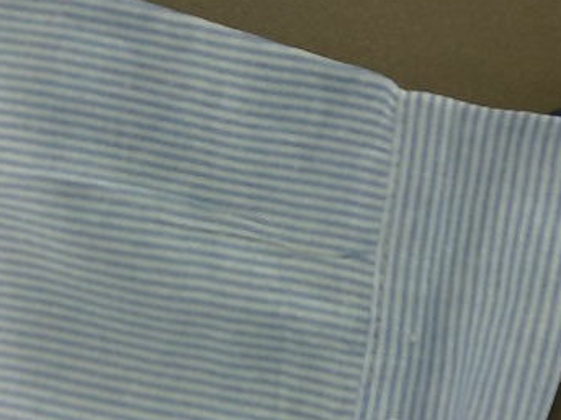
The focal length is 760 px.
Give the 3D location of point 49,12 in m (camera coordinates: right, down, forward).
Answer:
(-0.051, -0.044, 0.172)

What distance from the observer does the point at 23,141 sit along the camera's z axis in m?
0.17

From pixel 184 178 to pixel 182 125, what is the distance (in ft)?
0.04

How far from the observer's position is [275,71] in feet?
0.54

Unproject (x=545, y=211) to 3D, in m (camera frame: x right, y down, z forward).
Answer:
(0.055, 0.000, 0.153)

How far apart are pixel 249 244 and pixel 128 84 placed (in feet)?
0.15

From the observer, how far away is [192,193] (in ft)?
0.55

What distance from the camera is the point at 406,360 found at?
0.514 ft

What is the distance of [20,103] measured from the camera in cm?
17.3

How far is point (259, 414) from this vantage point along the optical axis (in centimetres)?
16.3

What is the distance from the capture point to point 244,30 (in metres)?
0.17

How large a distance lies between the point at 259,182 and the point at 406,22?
0.156ft

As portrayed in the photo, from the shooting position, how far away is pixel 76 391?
171 millimetres

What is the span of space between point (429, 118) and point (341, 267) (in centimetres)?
3.7

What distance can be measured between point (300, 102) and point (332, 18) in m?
0.02

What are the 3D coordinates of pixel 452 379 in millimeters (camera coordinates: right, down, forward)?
(36, 35, 156)

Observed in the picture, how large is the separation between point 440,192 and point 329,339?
39 mm

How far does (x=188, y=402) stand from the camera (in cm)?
16.7
